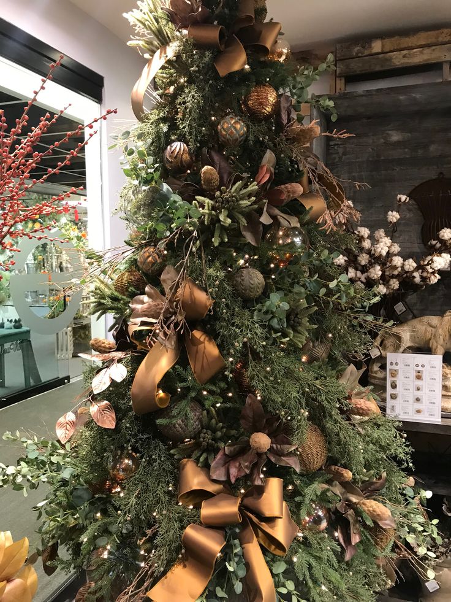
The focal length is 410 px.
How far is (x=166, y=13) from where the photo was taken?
87cm

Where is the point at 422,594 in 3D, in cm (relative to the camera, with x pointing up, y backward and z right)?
(-117, -166, 79)

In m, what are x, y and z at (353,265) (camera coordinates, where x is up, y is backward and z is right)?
(0.16, -1.86, 0.57)

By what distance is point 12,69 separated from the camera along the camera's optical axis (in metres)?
1.37

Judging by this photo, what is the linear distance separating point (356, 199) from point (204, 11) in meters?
1.54

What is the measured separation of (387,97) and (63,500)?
195cm

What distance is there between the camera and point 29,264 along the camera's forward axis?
1.48 m

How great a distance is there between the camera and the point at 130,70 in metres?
1.98

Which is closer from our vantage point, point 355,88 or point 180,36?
point 180,36

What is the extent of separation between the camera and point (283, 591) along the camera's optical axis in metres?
0.70

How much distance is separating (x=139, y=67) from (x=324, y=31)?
0.89 metres

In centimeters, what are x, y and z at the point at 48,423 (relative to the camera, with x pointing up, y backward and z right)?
(-48, -163, -70)

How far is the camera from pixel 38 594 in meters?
1.42

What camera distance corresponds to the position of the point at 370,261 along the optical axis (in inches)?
72.8

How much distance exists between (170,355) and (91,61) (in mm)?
1523

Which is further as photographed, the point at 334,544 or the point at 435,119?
the point at 435,119

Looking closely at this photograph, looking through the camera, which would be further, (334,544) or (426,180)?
(426,180)

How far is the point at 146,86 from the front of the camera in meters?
0.85

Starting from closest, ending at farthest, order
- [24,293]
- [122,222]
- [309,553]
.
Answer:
1. [309,553]
2. [24,293]
3. [122,222]

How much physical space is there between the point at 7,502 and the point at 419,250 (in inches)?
82.8

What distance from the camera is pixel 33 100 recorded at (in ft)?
2.29

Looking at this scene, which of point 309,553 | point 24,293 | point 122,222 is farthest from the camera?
point 122,222

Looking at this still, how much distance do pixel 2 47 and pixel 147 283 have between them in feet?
3.30
